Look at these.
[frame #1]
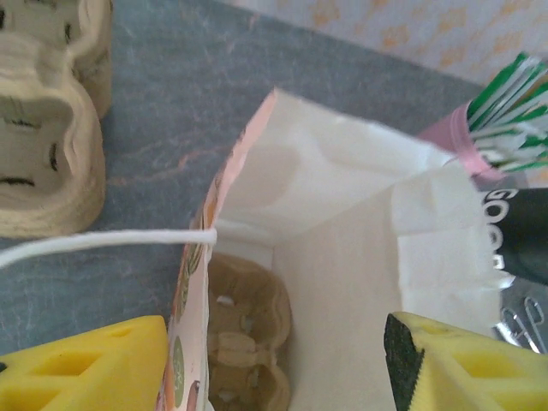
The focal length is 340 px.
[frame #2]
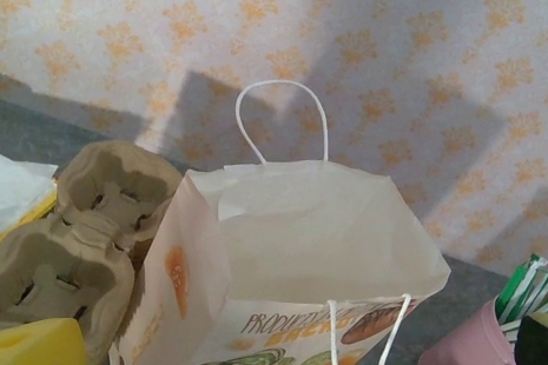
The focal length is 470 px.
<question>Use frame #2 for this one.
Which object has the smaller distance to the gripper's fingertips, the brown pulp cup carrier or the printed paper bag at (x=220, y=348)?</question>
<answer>The printed paper bag</answer>
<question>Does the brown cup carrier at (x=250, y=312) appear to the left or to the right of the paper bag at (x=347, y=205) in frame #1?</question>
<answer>Left</answer>
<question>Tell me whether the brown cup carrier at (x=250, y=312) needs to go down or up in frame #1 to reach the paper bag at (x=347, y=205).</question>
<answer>Up</answer>
